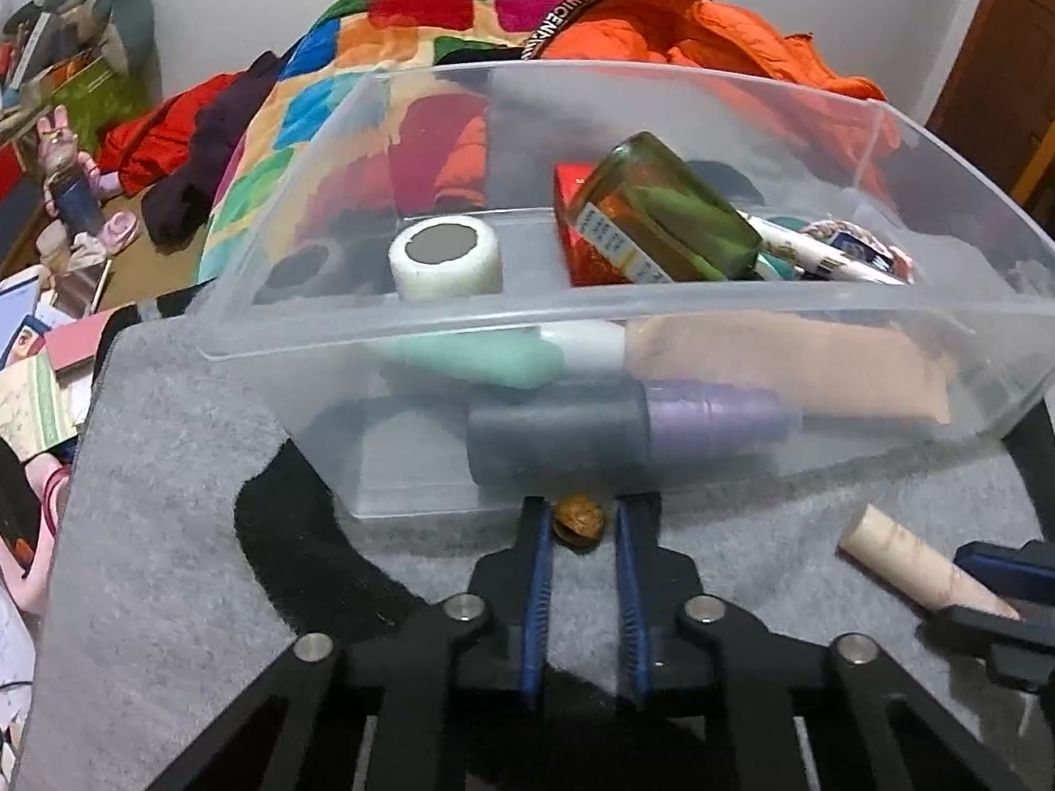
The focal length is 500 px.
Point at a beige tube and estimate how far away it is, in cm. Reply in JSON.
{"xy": [872, 538], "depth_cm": 11.6}
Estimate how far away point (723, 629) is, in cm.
7.4
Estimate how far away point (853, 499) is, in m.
0.136
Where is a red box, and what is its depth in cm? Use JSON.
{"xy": [589, 268], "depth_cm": 16.8}
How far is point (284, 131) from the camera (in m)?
0.409
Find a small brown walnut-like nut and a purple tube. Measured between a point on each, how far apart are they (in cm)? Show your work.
Small brown walnut-like nut: at (576, 520), depth ≈ 12.0 cm
Purple tube: at (697, 422), depth ≈ 10.6 cm
Difference in the image plane ≈ 3.7 cm
Depth difference = 12.0 - 10.6 = 1.4 cm
Straight-line distance = √(difference in the image plane² + depth difference²) = √(3.7² + 1.4²) = 4.0 cm
